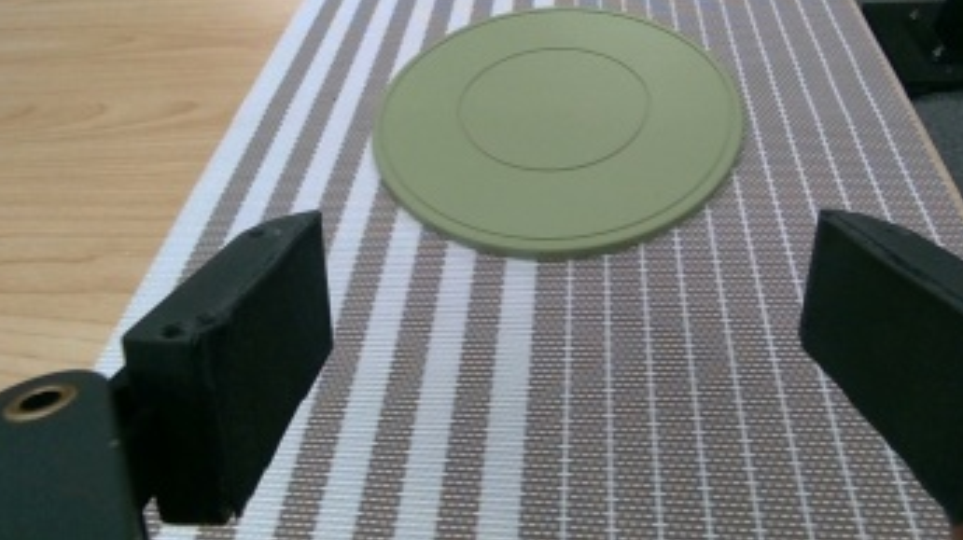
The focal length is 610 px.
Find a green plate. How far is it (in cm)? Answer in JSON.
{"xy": [555, 130], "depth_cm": 26.1}
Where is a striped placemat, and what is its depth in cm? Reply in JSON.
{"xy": [580, 398], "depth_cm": 18.6}
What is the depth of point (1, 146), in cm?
29.6
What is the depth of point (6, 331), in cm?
22.3
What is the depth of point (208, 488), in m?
0.066
